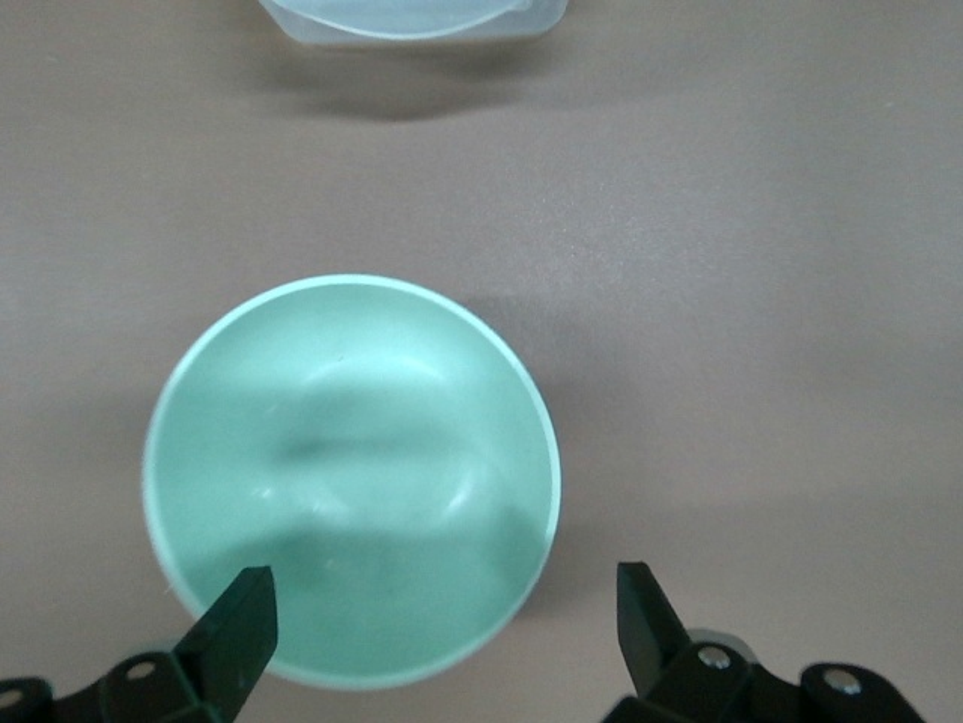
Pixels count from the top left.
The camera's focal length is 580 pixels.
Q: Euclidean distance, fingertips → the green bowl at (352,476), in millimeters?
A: 77
